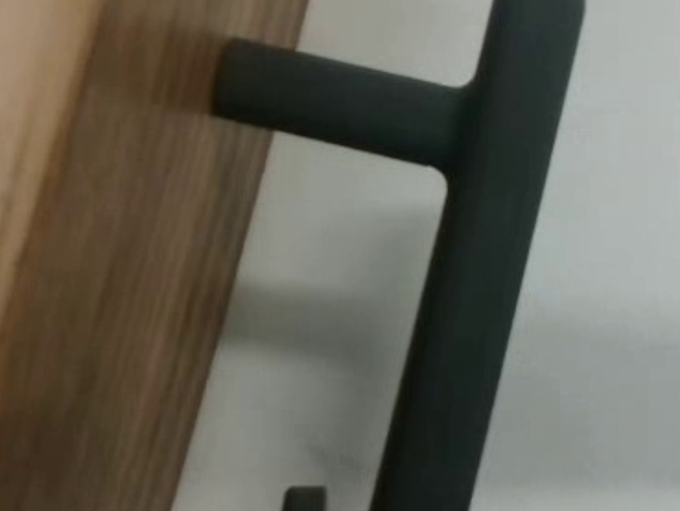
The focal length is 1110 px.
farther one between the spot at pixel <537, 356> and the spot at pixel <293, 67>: the spot at pixel <537, 356>
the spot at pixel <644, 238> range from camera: 10 inches
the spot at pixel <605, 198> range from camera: 10 inches
